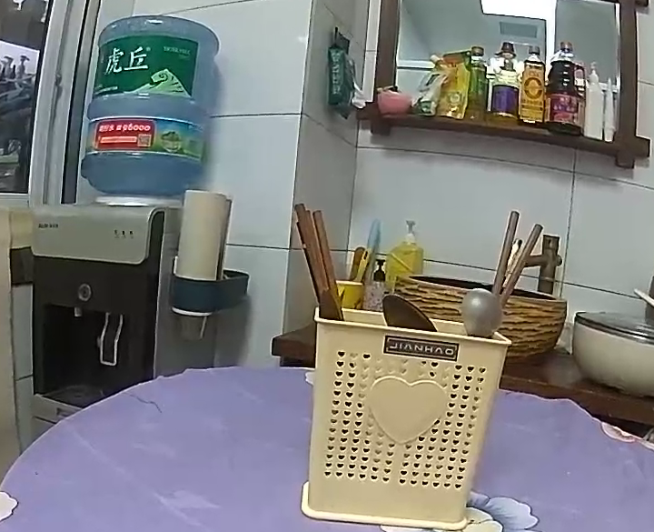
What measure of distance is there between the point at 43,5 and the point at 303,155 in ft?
2.435

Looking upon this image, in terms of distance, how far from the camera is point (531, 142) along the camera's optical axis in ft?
4.597

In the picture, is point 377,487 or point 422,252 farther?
point 422,252

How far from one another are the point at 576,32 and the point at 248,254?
1.078 metres

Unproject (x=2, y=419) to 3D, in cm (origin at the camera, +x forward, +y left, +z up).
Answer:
(101.0, 69.4, -28.9)

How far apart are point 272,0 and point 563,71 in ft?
2.336

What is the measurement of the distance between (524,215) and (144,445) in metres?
1.193

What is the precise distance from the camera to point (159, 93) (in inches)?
40.88

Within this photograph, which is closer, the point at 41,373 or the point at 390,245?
the point at 41,373

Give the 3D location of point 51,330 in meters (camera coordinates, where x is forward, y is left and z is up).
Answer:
(1.066, 0.576, -0.110)

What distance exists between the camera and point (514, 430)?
2.104 feet

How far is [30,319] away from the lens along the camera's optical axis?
108.9 cm

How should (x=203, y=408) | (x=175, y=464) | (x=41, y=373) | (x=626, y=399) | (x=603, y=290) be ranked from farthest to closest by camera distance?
(x=603, y=290)
(x=41, y=373)
(x=626, y=399)
(x=203, y=408)
(x=175, y=464)

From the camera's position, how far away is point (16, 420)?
1049 millimetres

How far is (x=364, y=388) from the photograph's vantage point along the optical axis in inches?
15.15

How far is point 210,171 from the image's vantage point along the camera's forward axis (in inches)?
49.05

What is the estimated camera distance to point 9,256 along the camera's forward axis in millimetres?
1039

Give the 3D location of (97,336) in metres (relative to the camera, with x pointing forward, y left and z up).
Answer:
(1.047, 0.458, -0.125)

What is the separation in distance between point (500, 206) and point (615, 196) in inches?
12.46

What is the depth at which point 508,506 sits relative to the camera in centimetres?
43.8

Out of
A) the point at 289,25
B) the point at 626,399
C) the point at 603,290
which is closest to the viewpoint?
the point at 626,399

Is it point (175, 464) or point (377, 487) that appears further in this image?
point (175, 464)

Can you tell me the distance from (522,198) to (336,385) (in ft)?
3.859
